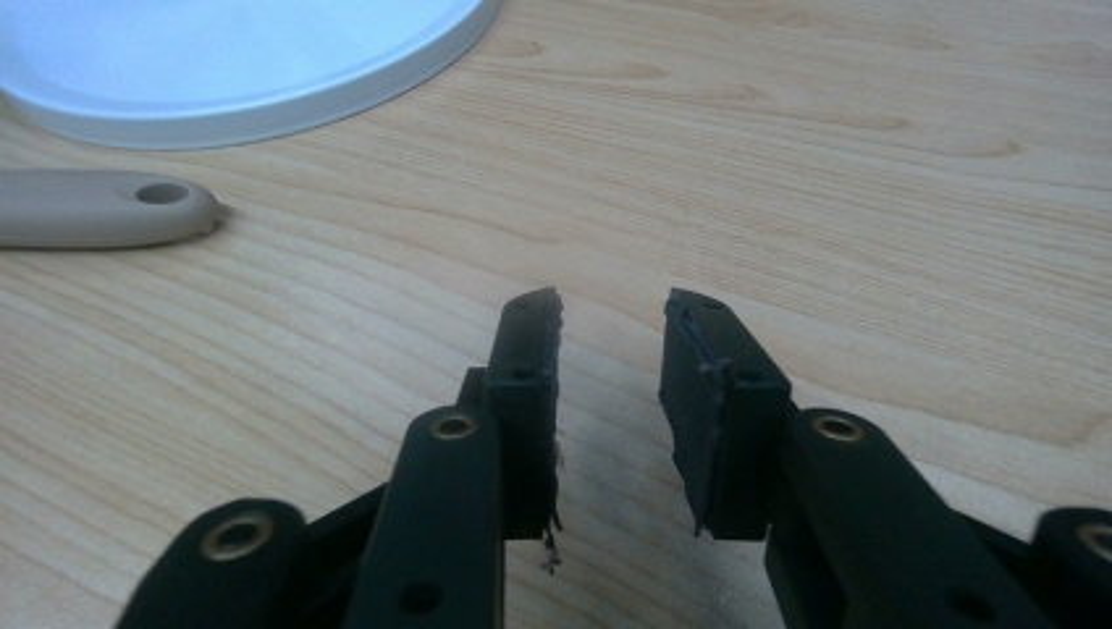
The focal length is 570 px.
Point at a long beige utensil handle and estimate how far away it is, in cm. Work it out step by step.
Position in the image: (66, 208)
Opposite edges: (108, 171), (108, 247)
Size in the image = 247 - 171 = 76 px
True size ≈ 2.2 cm
Distance = focal length · true size / size in the image = 570 · 2.2 / 76 = 16.5 cm
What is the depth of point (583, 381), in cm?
13.4
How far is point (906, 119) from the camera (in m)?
0.191
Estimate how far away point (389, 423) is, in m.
0.129
